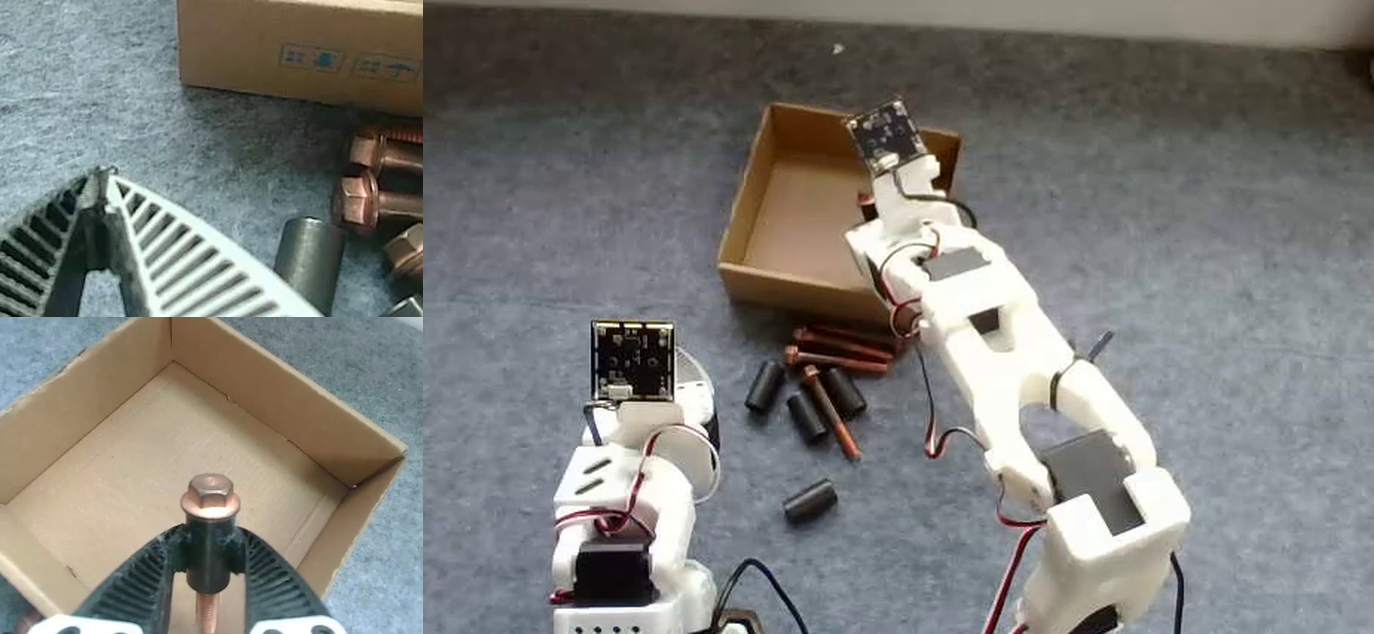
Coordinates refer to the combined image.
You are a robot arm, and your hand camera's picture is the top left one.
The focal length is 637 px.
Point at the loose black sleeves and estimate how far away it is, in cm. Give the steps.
Position in the image: (311, 260)
Opposite edges: (275, 258), (339, 271)
Size in the image = sqrt((339 - 275)^2 + (271 - 258)^2) = 65 px
True size: about 1.7 cm
Depth = focal length * true size / size in the image = 637 * 1.7 / 65 = 16.7 cm
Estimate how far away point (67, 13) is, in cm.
25.1
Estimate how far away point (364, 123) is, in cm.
21.6
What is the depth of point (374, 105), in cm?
21.2
